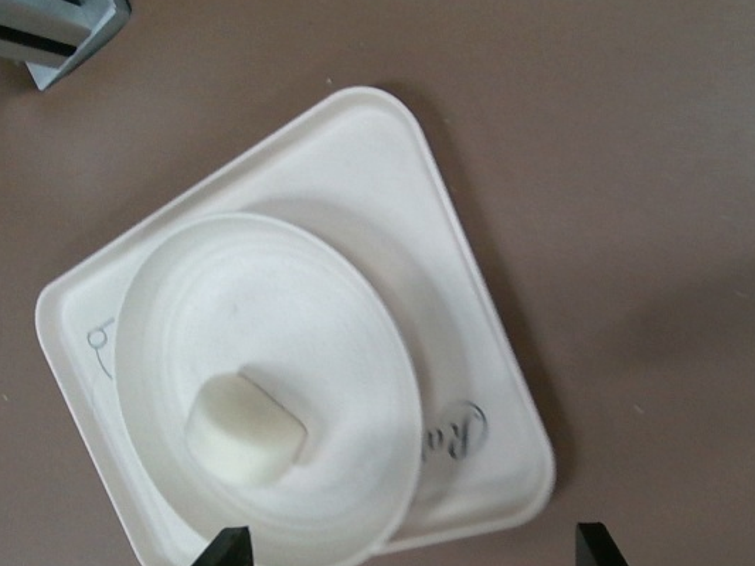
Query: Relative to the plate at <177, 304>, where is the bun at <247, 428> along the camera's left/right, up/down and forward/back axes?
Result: 1.9 inches to the right, 2.8 inches down, 0.8 inches back
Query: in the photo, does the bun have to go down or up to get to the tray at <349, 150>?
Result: up
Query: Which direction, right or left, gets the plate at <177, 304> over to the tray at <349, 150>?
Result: right
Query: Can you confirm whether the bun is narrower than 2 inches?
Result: no
